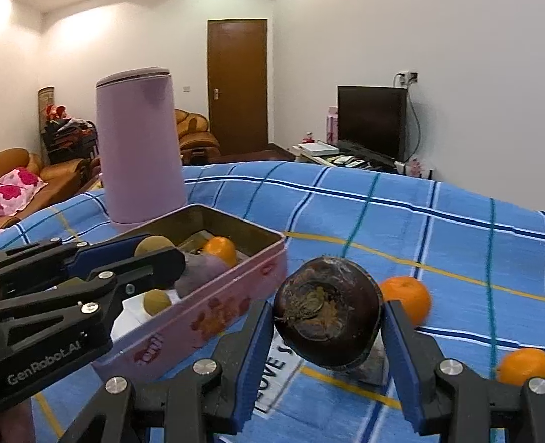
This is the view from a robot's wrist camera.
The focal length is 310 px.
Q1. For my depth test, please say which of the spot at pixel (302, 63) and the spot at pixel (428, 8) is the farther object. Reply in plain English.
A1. the spot at pixel (302, 63)

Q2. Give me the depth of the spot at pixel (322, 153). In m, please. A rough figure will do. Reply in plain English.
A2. Its depth is about 2.2 m.

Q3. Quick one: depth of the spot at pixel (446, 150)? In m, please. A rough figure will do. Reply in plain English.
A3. About 1.4 m.

